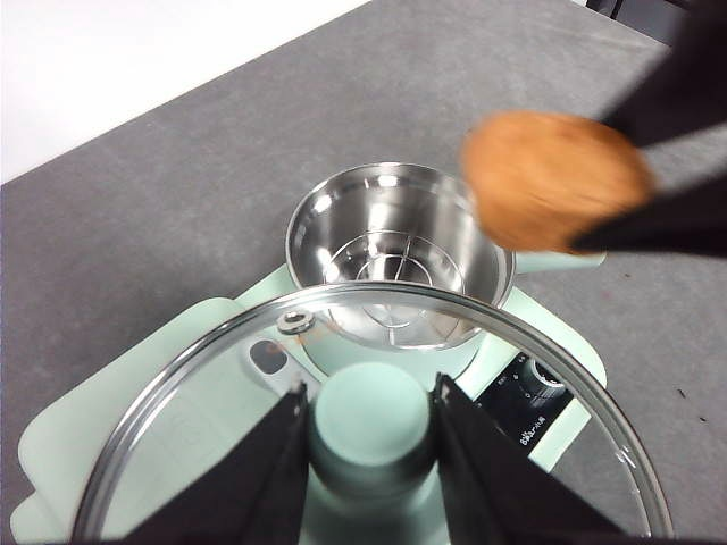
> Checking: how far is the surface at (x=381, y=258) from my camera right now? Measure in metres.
Around 0.419 m
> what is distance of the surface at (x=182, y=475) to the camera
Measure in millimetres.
Around 310 mm
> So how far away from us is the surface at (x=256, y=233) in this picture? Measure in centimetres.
Around 52.4 cm
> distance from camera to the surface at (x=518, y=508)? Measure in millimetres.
Around 72 mm
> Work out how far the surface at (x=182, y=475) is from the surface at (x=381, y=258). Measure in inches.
Around 8.3 in
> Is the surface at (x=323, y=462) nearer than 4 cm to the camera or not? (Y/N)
N
